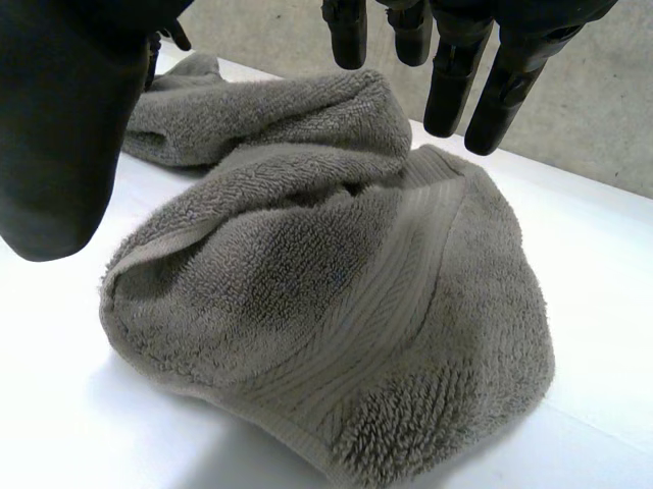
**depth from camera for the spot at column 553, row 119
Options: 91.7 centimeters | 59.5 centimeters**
59.5 centimeters

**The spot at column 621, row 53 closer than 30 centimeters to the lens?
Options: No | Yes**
No

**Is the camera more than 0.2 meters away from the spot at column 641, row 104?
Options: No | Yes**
Yes

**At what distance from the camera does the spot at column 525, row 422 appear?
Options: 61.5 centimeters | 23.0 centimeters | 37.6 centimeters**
23.0 centimeters

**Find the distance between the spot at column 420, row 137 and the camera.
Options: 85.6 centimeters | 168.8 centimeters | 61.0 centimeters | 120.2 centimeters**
61.0 centimeters

